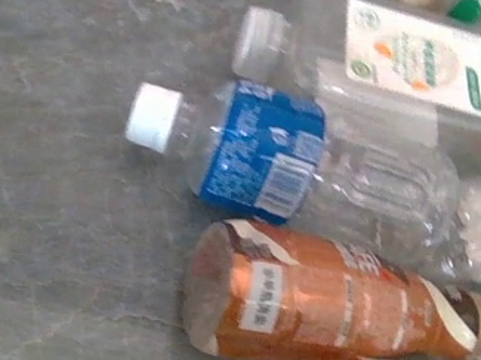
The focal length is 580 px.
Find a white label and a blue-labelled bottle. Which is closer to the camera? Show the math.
White label: pixel (406, 54), depth ≈ 32.6 cm
Blue-labelled bottle: pixel (253, 145), depth ≈ 26.2 cm
Comparison: 26.2 < 32.6
Answer: blue-labelled bottle
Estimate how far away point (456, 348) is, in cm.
27.4
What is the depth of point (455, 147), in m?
0.315
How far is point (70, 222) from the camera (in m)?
0.288
